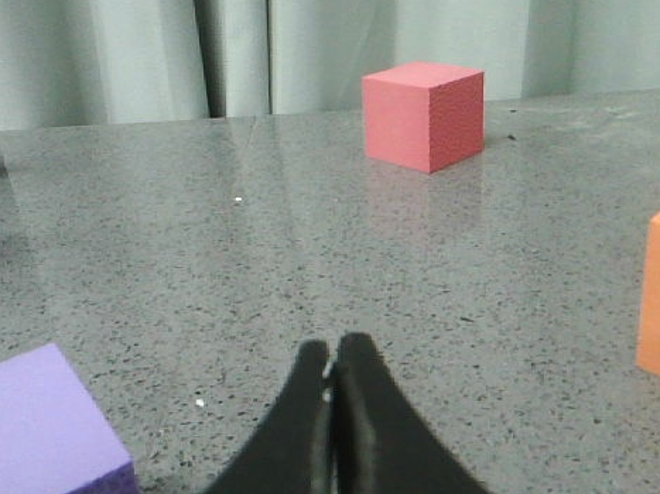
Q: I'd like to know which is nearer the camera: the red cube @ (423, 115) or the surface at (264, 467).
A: The surface at (264, 467)
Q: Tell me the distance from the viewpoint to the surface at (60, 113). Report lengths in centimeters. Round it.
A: 65 centimeters
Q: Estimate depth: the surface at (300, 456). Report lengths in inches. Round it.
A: 3 inches
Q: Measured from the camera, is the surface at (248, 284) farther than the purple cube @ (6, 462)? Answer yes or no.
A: Yes
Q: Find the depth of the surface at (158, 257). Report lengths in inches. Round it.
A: 15 inches
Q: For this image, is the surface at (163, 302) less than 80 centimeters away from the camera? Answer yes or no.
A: Yes
